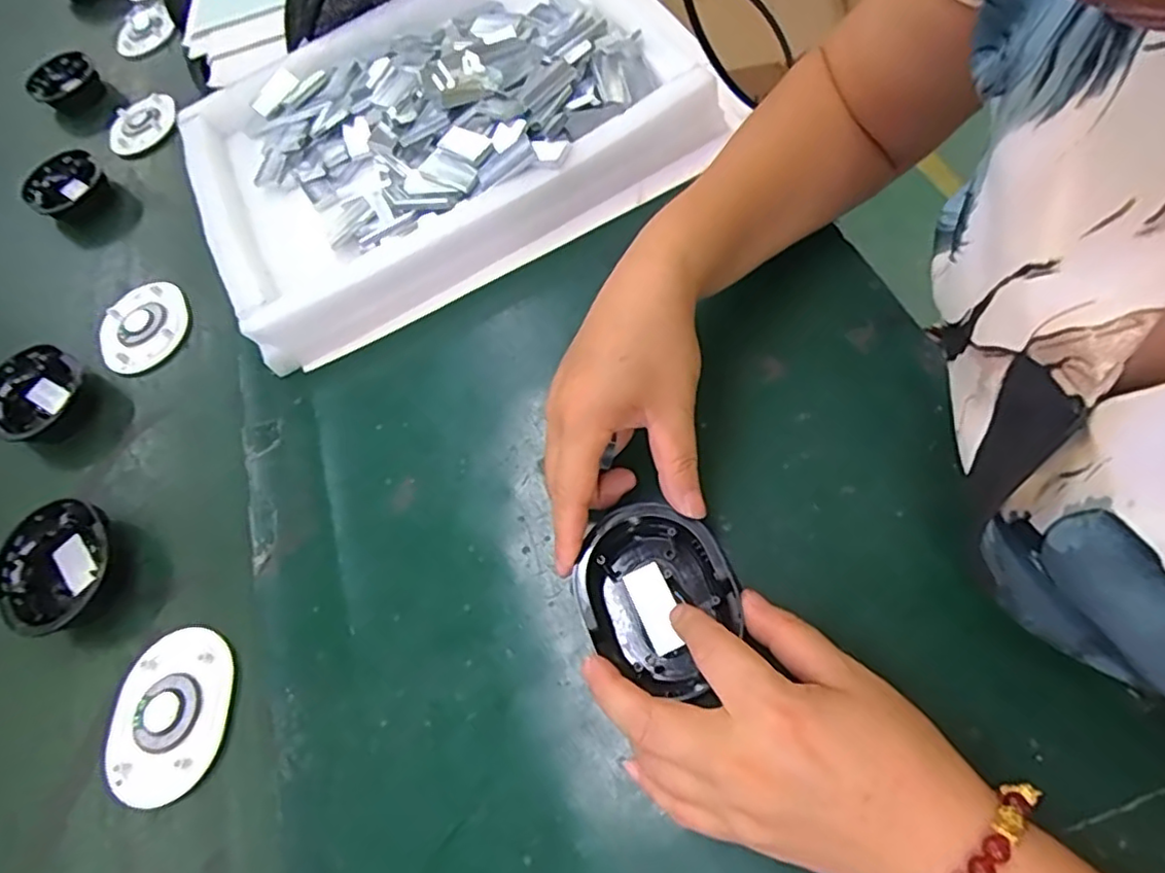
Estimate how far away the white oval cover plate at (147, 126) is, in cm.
65.1
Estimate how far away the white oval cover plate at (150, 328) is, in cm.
51.3
